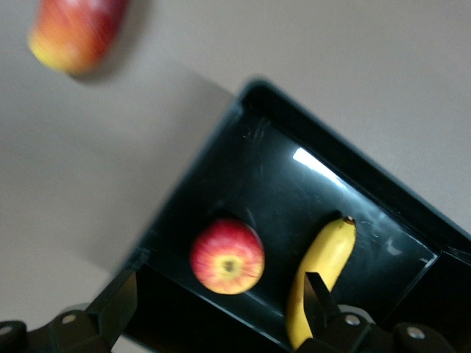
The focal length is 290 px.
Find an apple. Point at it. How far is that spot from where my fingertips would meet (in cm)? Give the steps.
Where the fingertips would meet: pixel (219, 287), depth ≈ 16.4 cm
Apple: pixel (227, 256), depth ≈ 26.7 cm
Ahead = object depth - fingertip depth = 26.7 - 16.4 = 10.3 cm
Right of the fingertips ≈ 0.0 cm
Down from the fingertips ≈ 0.9 cm
Distance = sqrt(ahead^2 + right^2 + down^2) = sqrt(10.3^2 + 0.0^2 + 0.9^2) = 10.3 cm
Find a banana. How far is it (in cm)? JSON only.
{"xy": [324, 254], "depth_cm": 30.6}
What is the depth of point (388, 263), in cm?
34.8
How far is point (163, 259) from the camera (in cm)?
33.5
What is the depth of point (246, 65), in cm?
30.1
